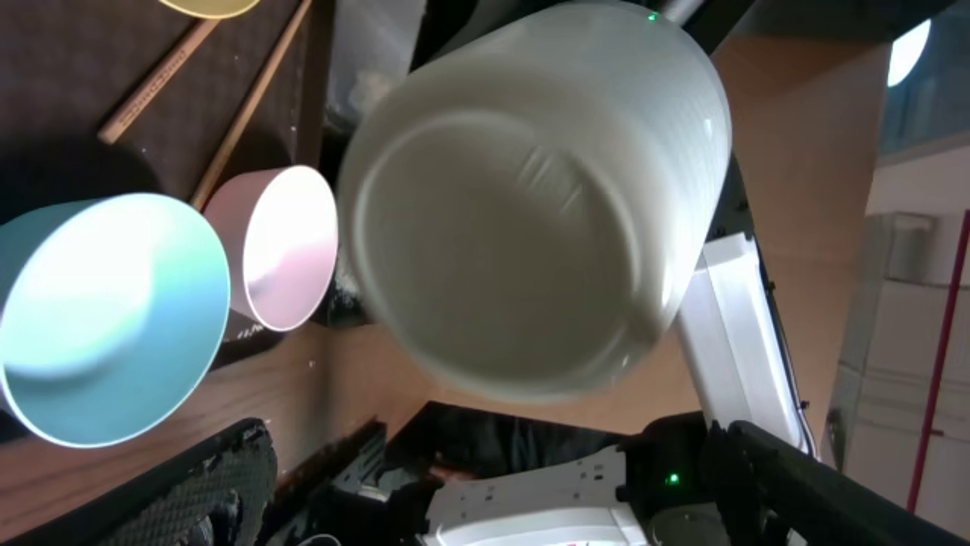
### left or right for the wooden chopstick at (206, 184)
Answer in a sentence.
Relative to my fingers, the wooden chopstick at (206, 184) is on my left.

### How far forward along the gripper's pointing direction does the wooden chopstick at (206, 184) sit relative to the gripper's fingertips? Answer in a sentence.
The approach-axis offset between the TCP and the wooden chopstick at (206, 184) is 0.238 meters.

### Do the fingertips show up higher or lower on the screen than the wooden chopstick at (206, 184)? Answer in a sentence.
In the camera image, the fingertips appear lower than the wooden chopstick at (206, 184).

